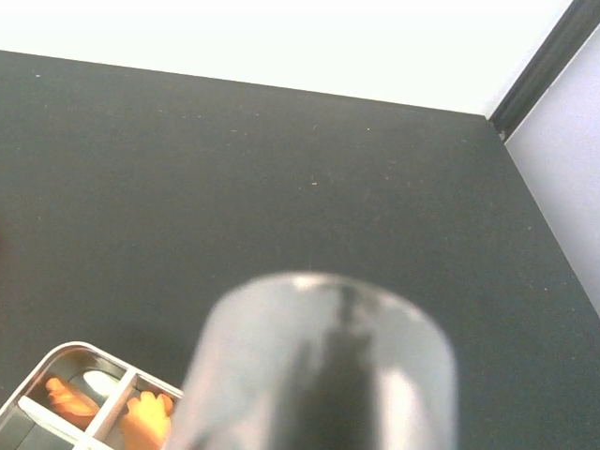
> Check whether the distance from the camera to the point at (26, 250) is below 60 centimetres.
yes
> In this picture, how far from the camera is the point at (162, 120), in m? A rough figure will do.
0.47 metres
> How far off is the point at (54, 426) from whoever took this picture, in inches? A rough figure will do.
8 inches
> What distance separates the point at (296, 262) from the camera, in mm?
381 millimetres
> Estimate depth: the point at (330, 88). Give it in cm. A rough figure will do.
60 centimetres
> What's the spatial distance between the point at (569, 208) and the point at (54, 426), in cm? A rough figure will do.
59 centimetres
